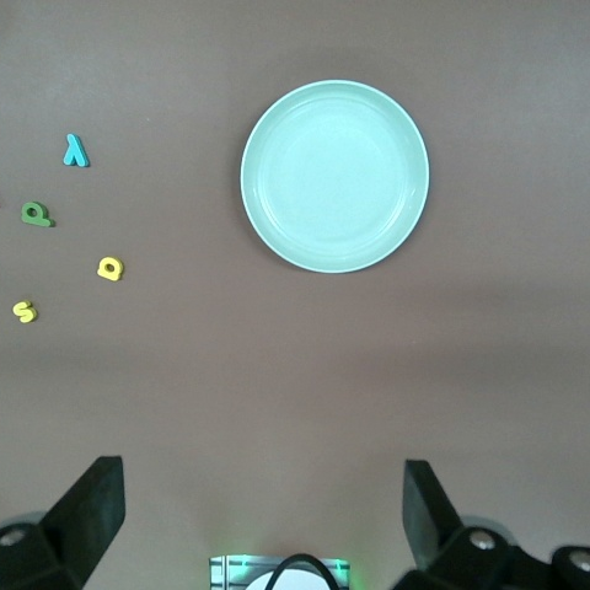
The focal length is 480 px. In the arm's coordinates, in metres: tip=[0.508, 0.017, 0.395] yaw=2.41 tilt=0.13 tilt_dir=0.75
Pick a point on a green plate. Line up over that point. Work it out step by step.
Green plate: at (336, 169)
Where the gripper would land: (290, 264)
Offset right in the image ~ 0.052 m
Offset up in the image ~ 0.107 m
Image right, in the arm's axes = (cos(yaw), sin(yaw)) = (cos(2.41), sin(2.41)) = (-0.744, 0.668)
Image up, in the arm's axes = (-sin(yaw), cos(yaw)) = (-0.668, -0.744)
Move = offset right * image right + offset up * image up = 0.052 * (-0.744, 0.668) + 0.107 * (-0.668, -0.744) = (-0.110, -0.045) m
Goal = tip + move = (0.508, 0.017) + (-0.110, -0.045) = (0.398, -0.028) m
Length of the move = sqrt((-0.110)**2 + (-0.045)**2) = 0.119 m
Lined up before the move (within 0.02 m)? 0.119 >= 0.02, so no
